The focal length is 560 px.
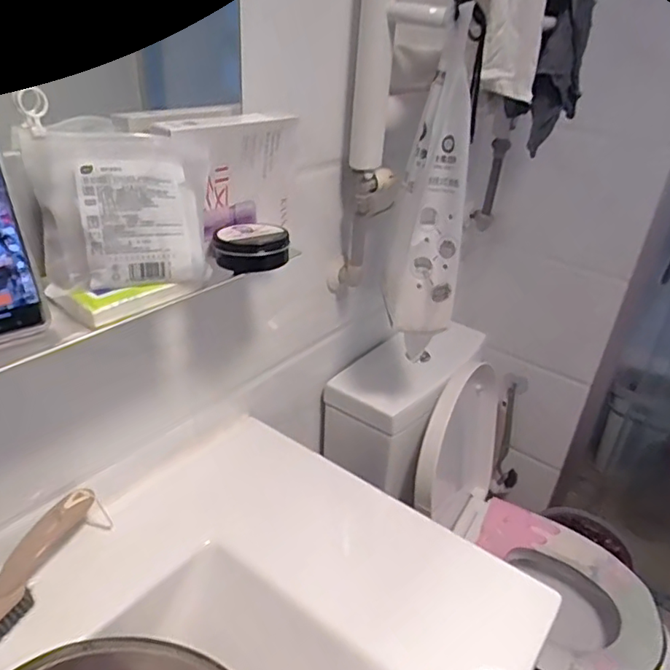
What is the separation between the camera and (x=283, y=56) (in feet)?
2.624

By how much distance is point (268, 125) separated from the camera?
64.0 cm

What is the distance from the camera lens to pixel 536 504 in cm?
175.5

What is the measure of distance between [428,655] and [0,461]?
578 mm

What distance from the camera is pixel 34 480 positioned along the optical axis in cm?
65.3

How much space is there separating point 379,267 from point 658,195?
0.758m

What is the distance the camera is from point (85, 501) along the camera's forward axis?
646 mm

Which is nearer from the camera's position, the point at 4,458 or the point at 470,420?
the point at 4,458

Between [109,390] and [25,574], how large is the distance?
218 mm

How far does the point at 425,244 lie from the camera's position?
0.783 metres

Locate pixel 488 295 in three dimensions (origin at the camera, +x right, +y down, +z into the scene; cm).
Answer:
(43.2, -11.0, 156.9)

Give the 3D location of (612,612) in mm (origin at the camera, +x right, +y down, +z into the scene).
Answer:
(586, 588, 1158)

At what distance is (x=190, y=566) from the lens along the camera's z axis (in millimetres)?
649

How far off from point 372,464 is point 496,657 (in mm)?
400

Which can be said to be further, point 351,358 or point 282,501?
point 351,358

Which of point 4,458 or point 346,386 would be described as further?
point 346,386

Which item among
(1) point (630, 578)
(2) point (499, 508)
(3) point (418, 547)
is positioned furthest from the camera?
(2) point (499, 508)

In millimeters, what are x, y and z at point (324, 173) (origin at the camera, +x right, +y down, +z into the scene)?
(-15, -247, 863)

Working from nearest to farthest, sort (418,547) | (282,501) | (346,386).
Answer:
1. (418,547)
2. (282,501)
3. (346,386)

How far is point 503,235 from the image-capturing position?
1500 mm

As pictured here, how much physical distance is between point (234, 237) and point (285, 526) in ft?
1.406

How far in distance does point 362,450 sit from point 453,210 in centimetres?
47.9

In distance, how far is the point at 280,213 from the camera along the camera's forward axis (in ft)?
2.327
